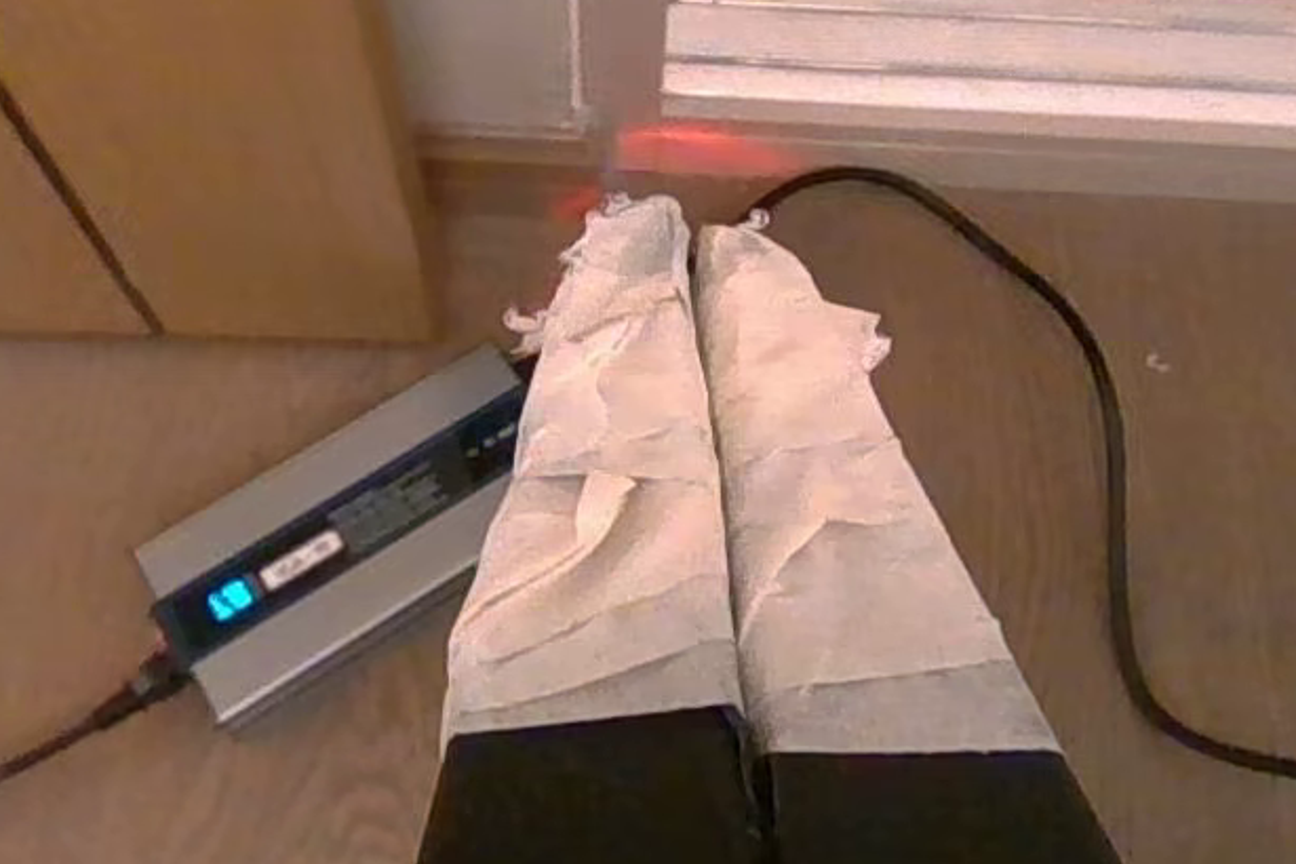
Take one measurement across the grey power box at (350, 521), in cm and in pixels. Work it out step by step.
Actual span ≈ 10.2 cm
Endpoints: (308, 449), (406, 616)
Apparent span = √((406 - 308)² + (616 - 449)²) = 194 px
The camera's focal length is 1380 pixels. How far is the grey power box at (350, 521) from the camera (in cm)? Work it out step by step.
Depth = focal length · actual span / apparent span = 1380 · 10.2 / 194 = 72.6 cm
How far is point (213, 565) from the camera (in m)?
0.69
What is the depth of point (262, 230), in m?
0.67
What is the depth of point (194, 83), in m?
0.56
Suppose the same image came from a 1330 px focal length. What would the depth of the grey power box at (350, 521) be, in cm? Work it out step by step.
Depth = focal length · actual span / apparent span = 1330 · 10.2 / 194 = 69.9 cm
